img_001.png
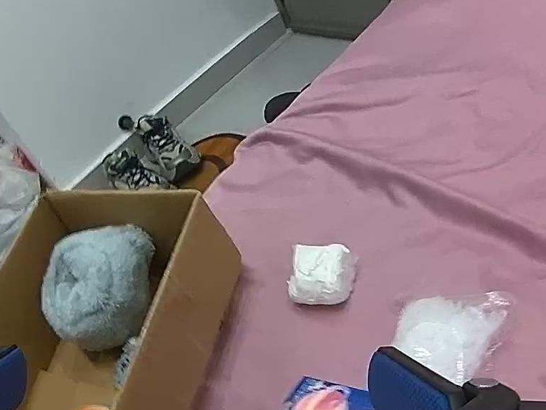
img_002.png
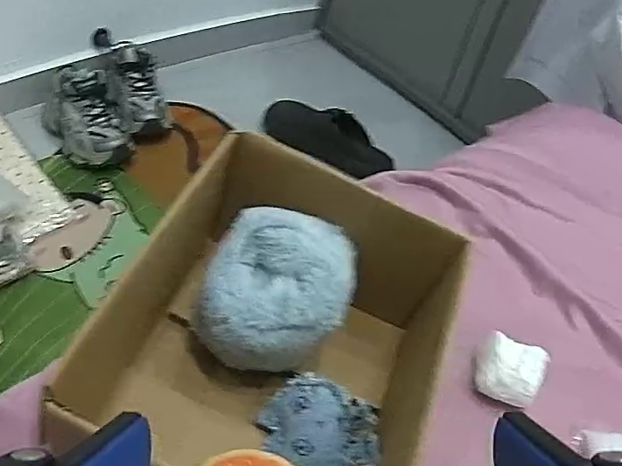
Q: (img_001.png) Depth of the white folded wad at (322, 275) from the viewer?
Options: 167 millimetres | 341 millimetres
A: 341 millimetres
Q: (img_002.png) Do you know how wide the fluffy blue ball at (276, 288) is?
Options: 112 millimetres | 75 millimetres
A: 75 millimetres
